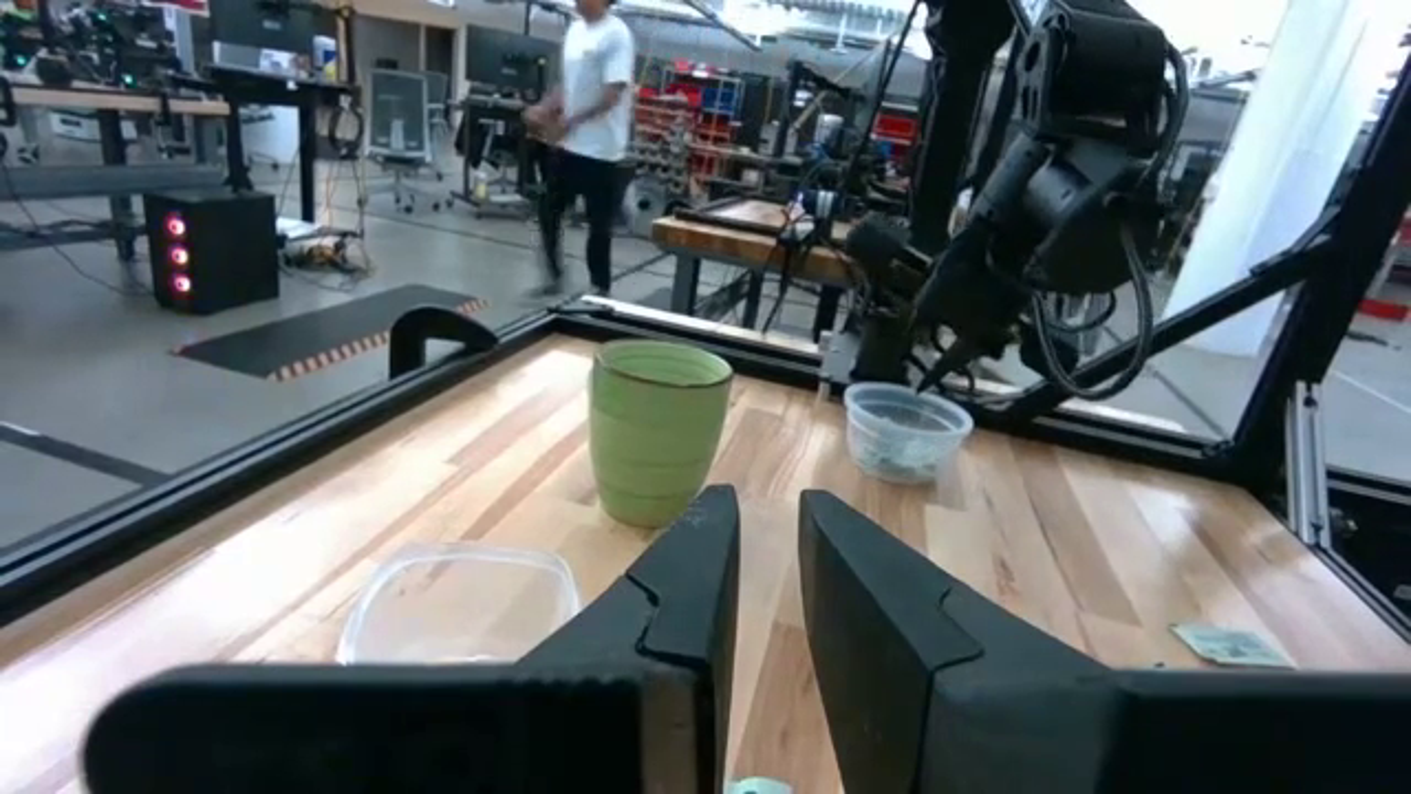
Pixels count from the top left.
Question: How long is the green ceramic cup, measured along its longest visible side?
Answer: Approx. 130 mm

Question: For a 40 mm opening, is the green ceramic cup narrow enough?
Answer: No

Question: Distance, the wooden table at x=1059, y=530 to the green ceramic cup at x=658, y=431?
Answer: Approx. 348 mm

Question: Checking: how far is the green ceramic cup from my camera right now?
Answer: Approx. 453 mm

